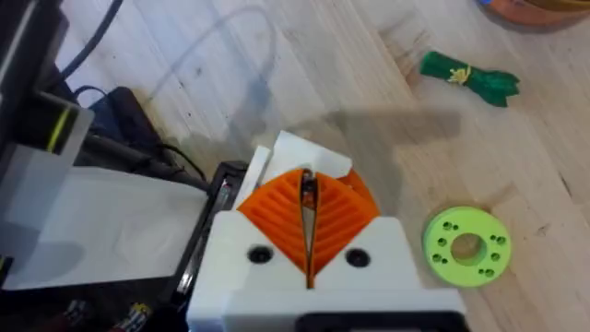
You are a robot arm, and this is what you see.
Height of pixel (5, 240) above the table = 28 centimetres
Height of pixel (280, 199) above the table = 27 centimetres
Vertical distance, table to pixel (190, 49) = 0 centimetres
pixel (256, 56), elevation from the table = 0 centimetres
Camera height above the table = 39 centimetres
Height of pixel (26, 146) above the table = 28 centimetres
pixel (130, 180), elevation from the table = 23 centimetres
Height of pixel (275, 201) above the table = 28 centimetres
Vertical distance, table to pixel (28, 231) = 27 centimetres
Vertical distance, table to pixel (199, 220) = 19 centimetres
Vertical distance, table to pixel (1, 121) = 29 centimetres
